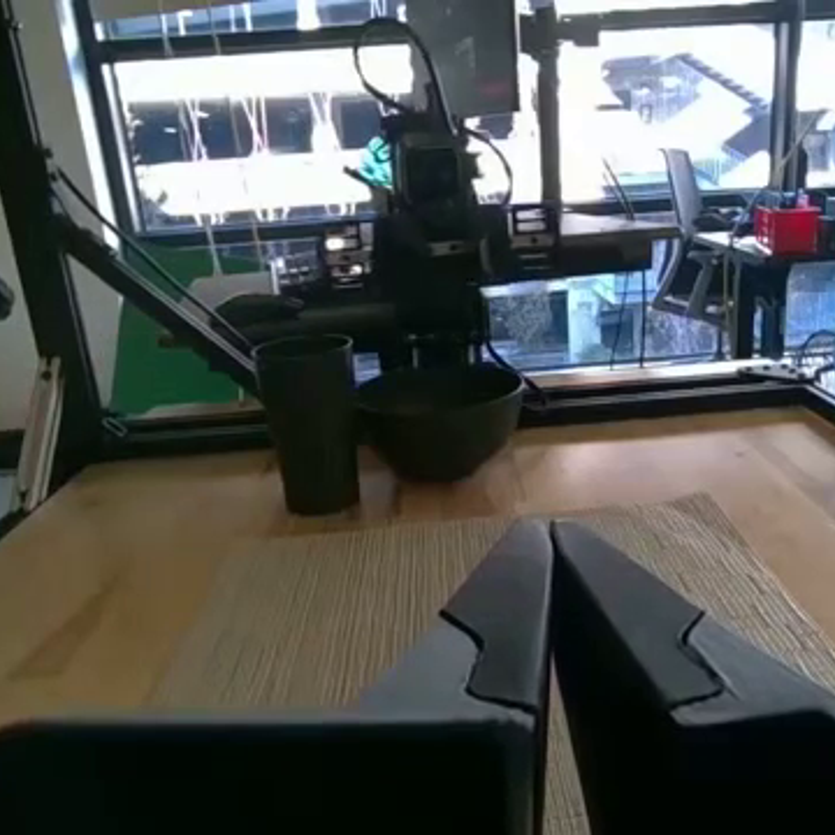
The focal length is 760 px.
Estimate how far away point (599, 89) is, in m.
3.355
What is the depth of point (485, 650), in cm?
6.7
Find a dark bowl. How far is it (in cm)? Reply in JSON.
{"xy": [441, 423], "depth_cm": 60.7}
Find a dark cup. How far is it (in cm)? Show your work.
Position in the image: (311, 418)
Endpoints: (269, 429), (355, 421)
Size in pixels = sqrt((355 - 269)^2 + (429 - 421)^2) = 86 px
Actual size ≈ 6.6 cm
Distance from the camera = focal length * actual size / size in pixels = 760 * 6.6 / 86 = 58.3 cm
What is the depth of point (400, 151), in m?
0.563
